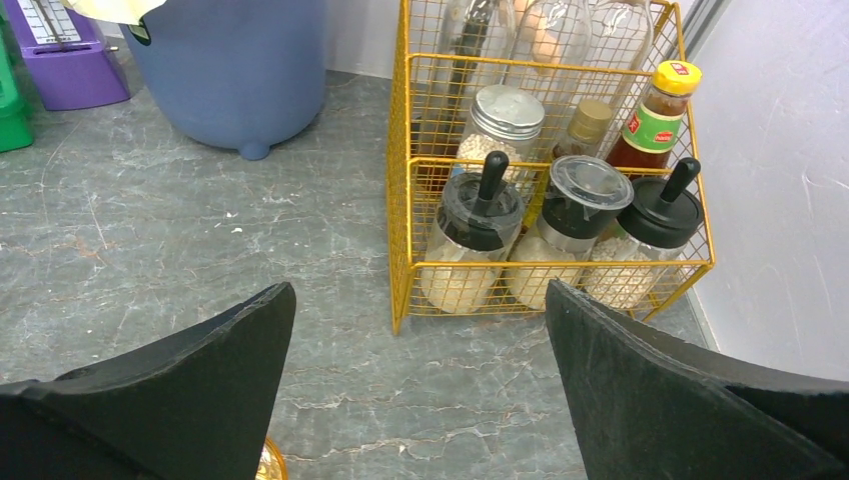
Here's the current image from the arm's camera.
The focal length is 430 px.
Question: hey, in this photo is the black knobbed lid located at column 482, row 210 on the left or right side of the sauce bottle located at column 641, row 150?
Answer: Left.

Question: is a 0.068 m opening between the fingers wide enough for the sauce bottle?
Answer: Yep.

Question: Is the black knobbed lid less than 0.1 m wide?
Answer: Yep.

